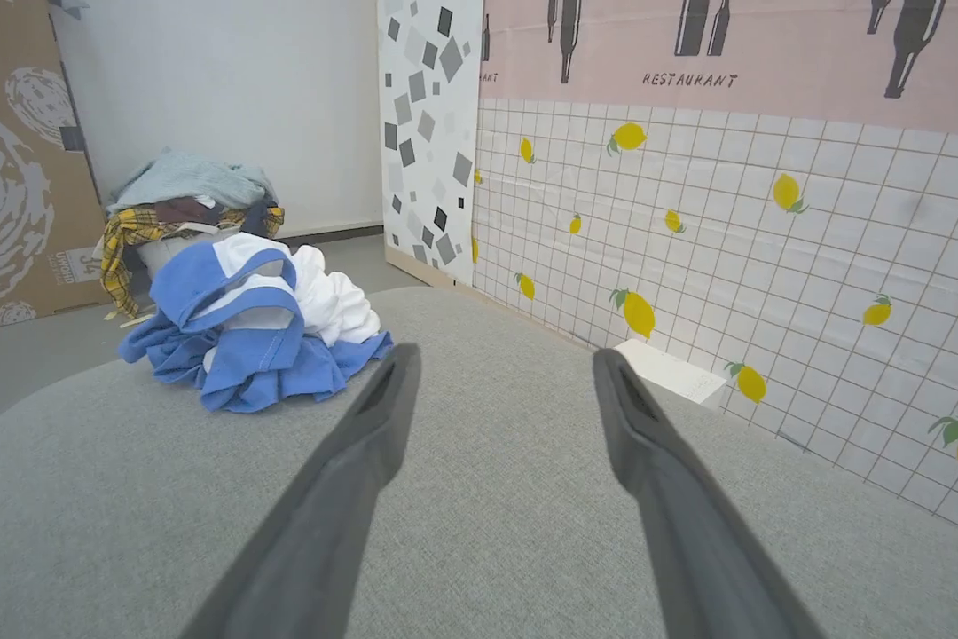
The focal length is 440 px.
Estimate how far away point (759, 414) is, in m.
0.805
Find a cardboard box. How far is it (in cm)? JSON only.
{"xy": [11, 205], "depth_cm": 110.1}
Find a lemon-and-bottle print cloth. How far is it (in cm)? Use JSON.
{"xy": [133, 227], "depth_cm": 112.7}
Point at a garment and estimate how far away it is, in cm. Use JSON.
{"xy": [260, 334], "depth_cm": 34.5}
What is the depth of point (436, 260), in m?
1.458
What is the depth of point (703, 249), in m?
0.810
